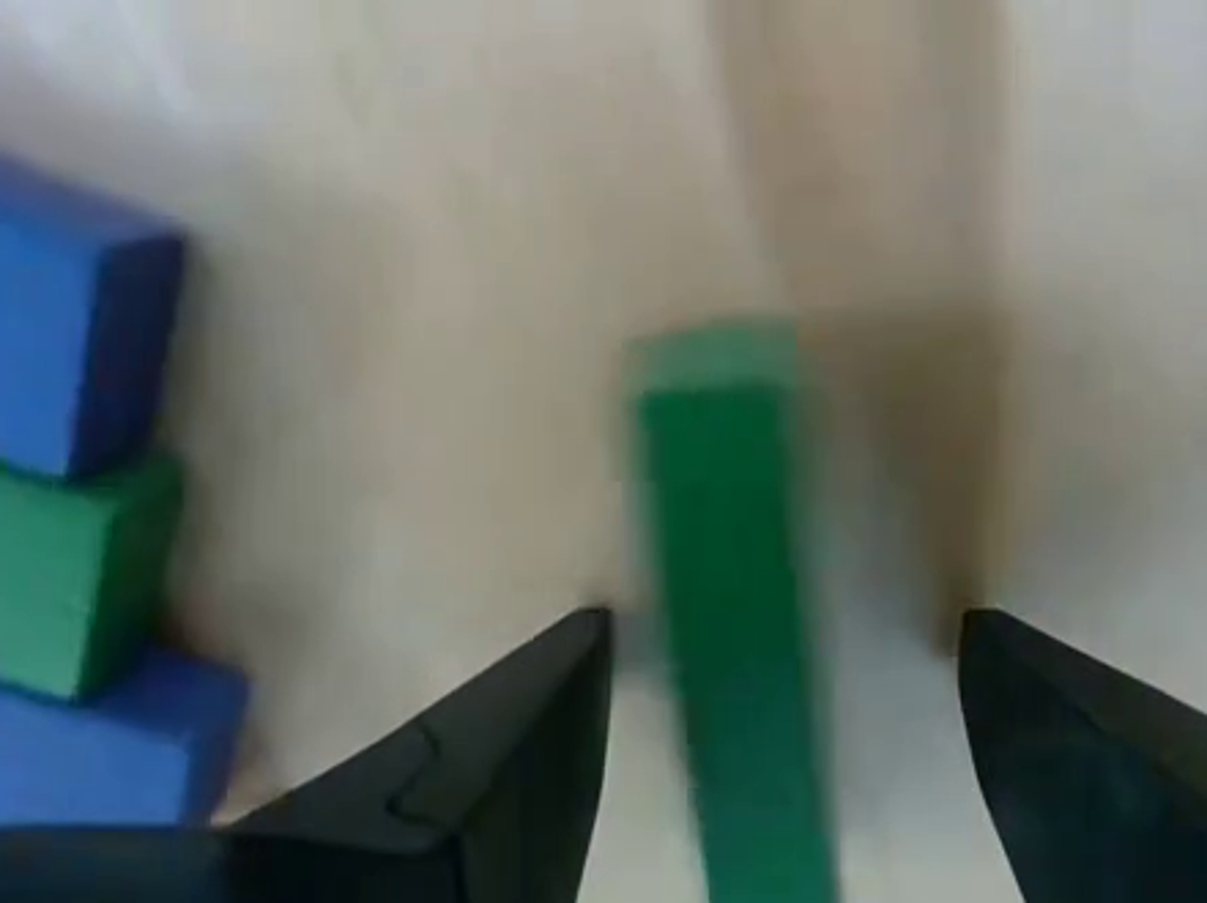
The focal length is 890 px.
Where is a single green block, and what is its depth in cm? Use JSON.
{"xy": [723, 548], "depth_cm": 9.3}
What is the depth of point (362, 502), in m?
0.11
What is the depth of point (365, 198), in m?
0.09
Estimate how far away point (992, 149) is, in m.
0.10
